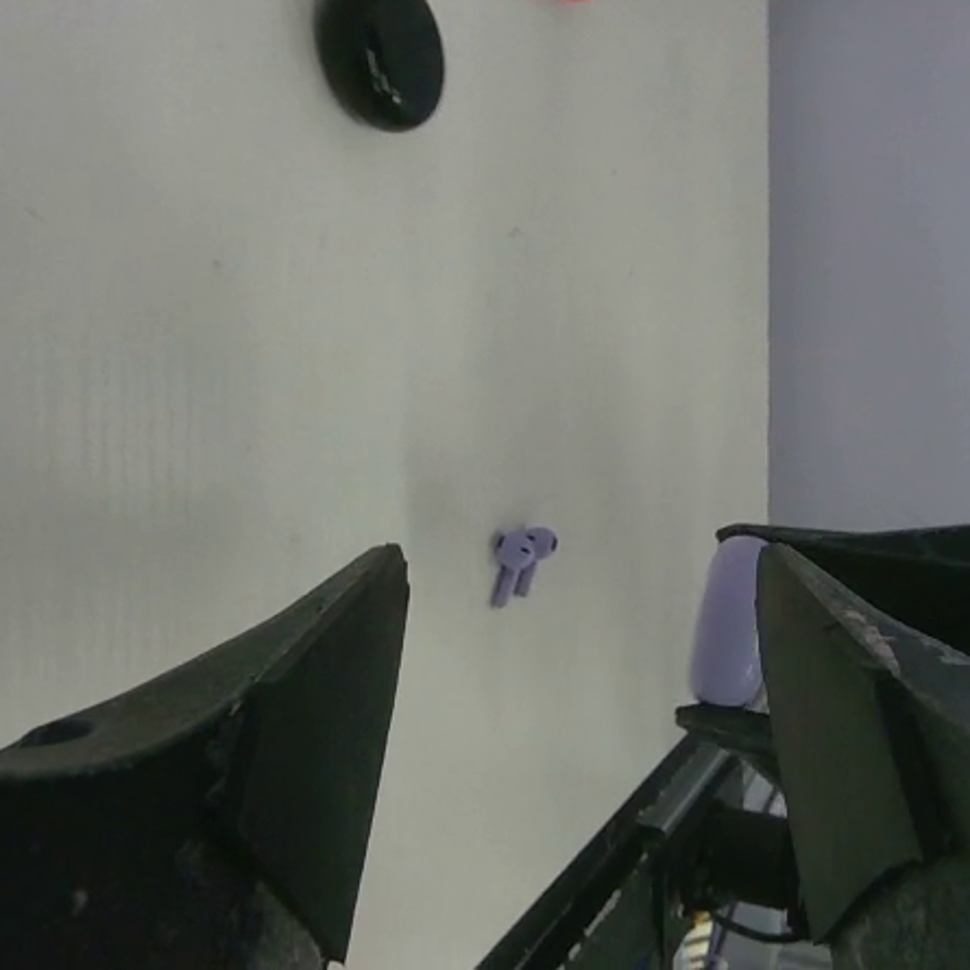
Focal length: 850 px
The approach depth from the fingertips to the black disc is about 17.8 cm.
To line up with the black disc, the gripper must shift left.
